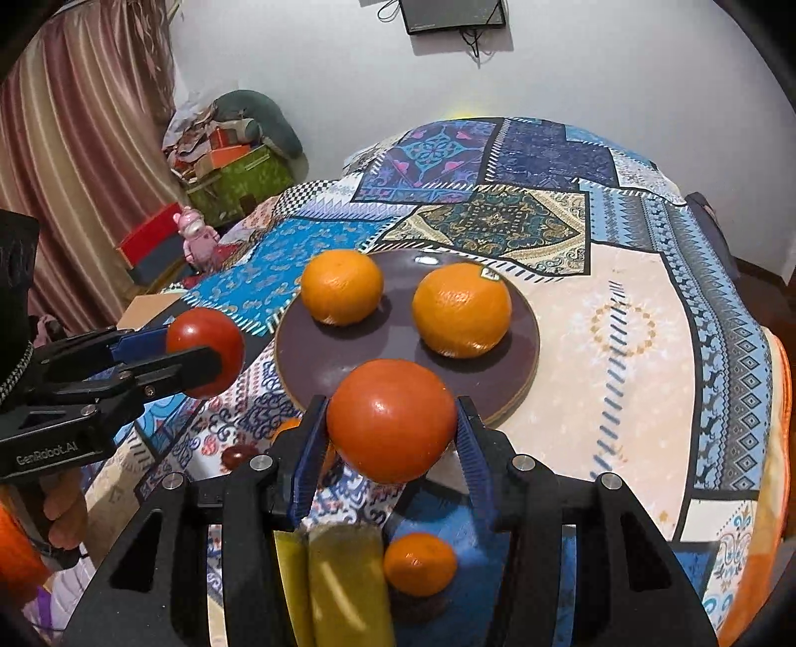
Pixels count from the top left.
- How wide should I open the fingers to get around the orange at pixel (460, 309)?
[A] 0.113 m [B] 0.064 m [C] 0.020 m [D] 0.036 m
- B
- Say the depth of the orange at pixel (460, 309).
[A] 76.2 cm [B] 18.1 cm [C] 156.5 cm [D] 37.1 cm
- B
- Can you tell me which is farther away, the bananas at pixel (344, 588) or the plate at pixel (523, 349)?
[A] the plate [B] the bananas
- A
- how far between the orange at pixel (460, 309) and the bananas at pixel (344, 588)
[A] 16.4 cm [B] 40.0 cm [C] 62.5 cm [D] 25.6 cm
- A
